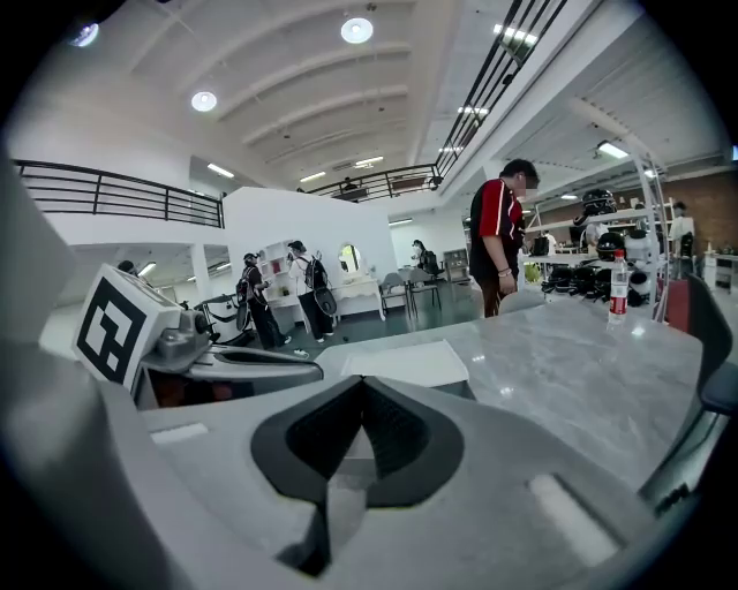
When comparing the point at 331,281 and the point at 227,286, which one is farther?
the point at 227,286

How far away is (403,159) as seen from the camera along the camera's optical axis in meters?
6.18

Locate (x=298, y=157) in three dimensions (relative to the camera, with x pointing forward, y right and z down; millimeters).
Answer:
(5589, -2674, -5332)

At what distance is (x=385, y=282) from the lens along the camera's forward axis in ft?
10.61

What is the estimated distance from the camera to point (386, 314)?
11.084 feet

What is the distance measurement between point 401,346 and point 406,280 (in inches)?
107.23

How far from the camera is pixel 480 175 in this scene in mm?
2636

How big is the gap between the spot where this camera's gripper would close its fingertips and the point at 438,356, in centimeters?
29.6

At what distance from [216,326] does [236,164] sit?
5.34 metres

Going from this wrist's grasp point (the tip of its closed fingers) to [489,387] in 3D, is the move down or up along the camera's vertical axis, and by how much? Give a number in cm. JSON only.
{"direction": "down", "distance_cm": 14.6}

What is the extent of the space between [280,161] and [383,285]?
6731 mm

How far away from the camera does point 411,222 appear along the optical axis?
532.6 centimetres

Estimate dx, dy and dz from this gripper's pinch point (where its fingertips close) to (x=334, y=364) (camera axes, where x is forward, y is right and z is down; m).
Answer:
(0.443, -0.097, 0.186)

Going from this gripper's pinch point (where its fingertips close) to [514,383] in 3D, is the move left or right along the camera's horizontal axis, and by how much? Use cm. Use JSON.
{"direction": "right", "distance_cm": 31.8}

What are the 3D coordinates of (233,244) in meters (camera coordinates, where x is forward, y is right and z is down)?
(3.583, -3.236, -1.170)

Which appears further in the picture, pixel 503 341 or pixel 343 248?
pixel 343 248

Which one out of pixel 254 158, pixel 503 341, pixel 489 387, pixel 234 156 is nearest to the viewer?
pixel 489 387

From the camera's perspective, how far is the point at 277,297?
136.95 inches

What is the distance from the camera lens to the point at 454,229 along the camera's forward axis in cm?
517.7

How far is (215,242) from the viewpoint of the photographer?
10.821 feet

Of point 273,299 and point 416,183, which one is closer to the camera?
point 273,299

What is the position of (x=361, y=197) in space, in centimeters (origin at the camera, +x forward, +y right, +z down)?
(473.2, -13.7, -278.6)

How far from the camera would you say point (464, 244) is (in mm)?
5213

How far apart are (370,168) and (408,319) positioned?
6.71 meters

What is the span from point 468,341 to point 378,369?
0.34 metres

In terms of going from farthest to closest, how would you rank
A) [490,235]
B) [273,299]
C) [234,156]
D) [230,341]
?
[234,156] > [273,299] > [230,341] > [490,235]

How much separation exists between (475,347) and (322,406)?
533mm
